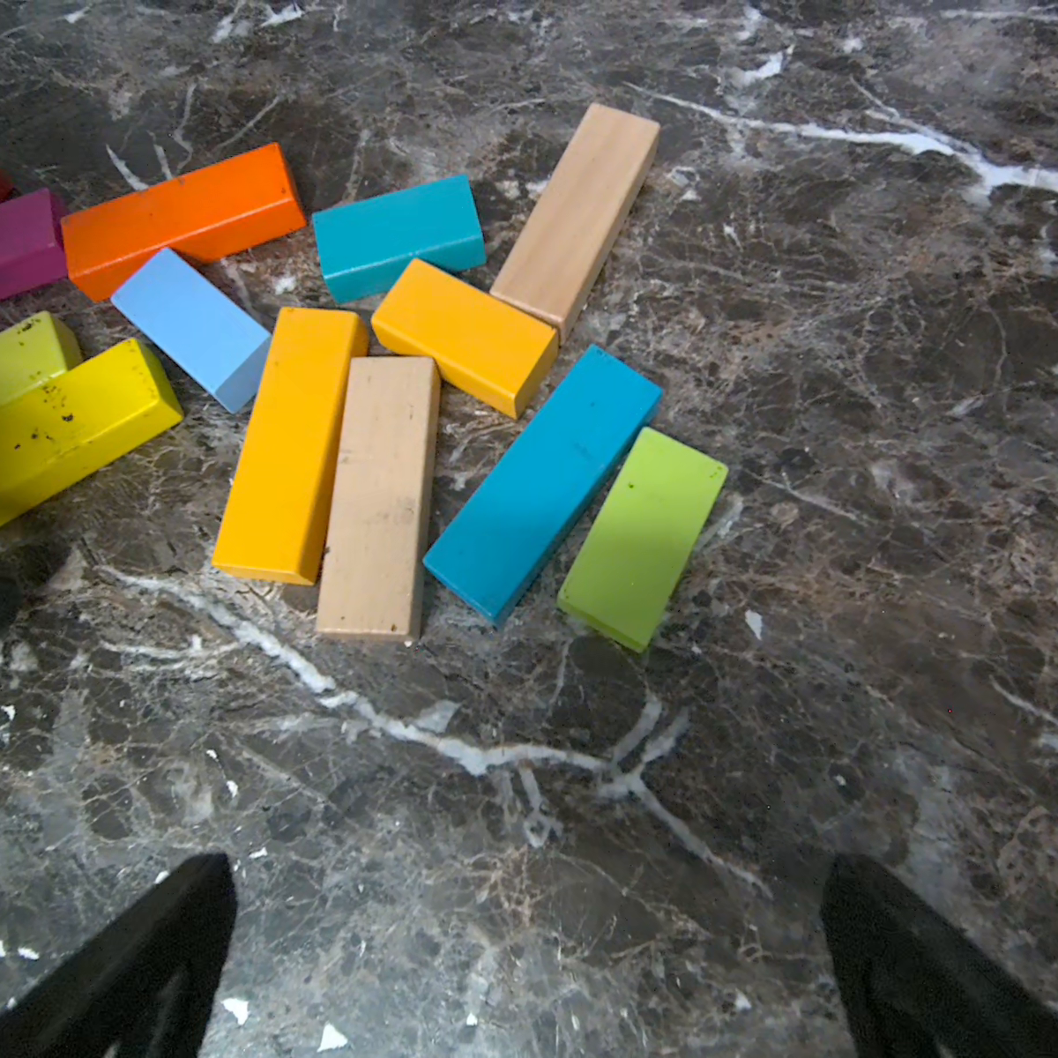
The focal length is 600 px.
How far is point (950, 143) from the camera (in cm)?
23.5
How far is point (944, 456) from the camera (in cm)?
19.9
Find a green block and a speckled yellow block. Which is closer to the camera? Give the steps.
Green block: pixel (642, 536), depth: about 18.2 cm
Speckled yellow block: pixel (42, 439), depth: about 20.5 cm
Compare the depths: 18.2 < 20.5
Closer to the camera: green block
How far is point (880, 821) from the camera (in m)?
0.17
